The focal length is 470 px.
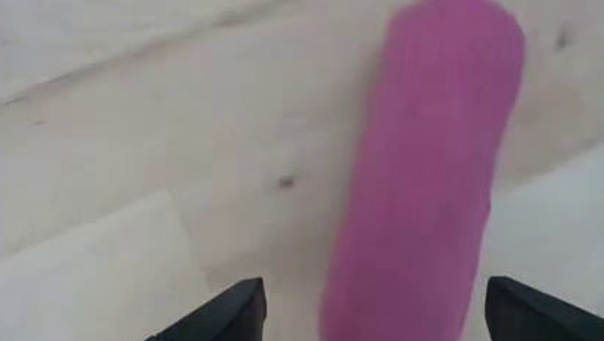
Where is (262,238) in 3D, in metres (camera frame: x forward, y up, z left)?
(0.155, -0.022, 0.013)

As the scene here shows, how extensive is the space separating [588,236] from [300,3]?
0.130 metres

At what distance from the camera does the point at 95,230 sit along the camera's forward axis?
0.503 feet

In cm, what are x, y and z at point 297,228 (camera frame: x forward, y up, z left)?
(15.6, -1.9, 0.1)

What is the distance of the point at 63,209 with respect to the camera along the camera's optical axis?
0.505ft

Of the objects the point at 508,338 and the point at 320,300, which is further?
the point at 320,300

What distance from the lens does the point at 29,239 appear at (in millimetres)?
152

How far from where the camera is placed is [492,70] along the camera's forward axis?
152 mm

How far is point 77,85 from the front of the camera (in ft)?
0.529

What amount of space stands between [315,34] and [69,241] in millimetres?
106

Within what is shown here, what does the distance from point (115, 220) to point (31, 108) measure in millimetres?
46

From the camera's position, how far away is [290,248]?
0.155 meters

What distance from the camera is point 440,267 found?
14.1cm

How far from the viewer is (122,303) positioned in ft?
0.495

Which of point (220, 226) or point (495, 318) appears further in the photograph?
point (220, 226)

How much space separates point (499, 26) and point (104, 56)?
131 mm
